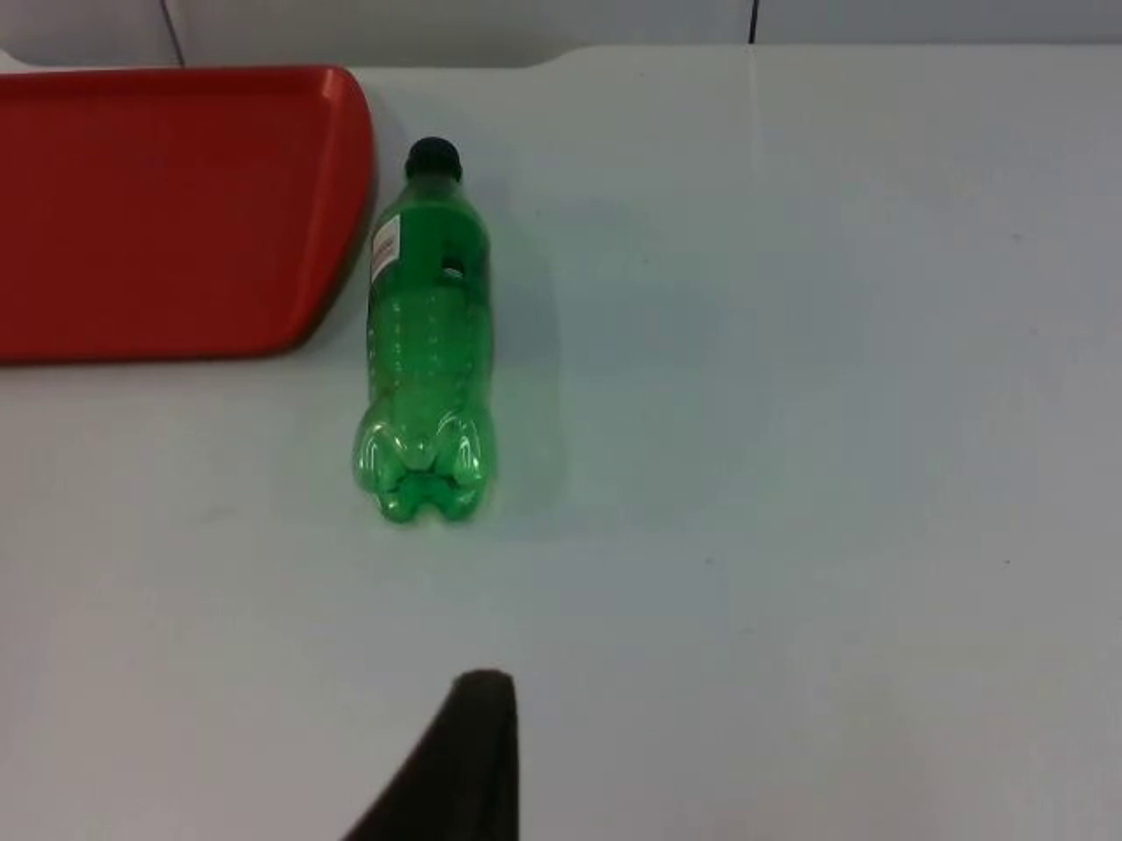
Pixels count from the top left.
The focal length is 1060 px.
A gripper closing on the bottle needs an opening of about 5.8 cm.
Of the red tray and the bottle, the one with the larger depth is the red tray.
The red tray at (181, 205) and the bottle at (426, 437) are 27.5 cm apart.
